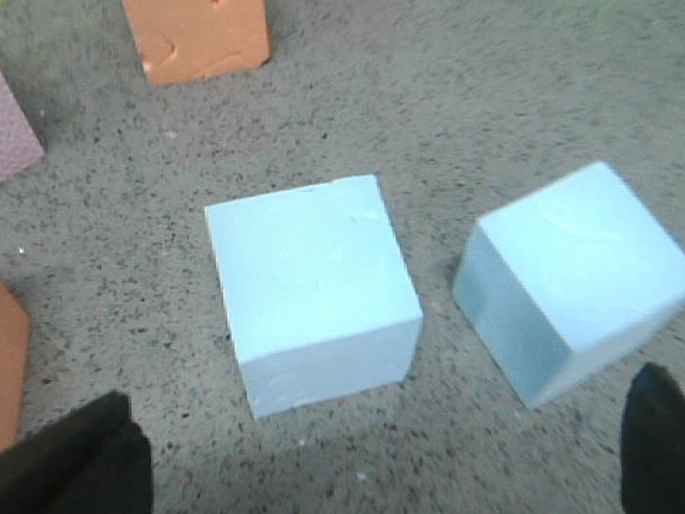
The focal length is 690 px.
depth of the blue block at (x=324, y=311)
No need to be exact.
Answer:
Estimated at 22 centimetres.
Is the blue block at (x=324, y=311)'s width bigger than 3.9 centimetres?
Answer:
yes
